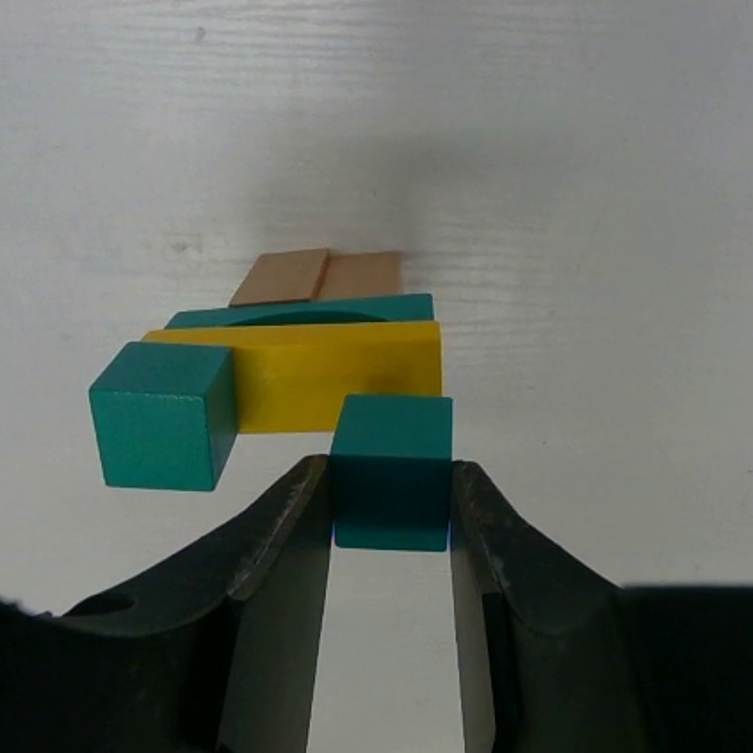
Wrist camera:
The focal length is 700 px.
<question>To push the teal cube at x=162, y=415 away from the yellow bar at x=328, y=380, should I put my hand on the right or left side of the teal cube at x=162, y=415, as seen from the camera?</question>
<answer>Right.</answer>
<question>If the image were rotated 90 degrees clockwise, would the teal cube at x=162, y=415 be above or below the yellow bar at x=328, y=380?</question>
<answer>Above.</answer>
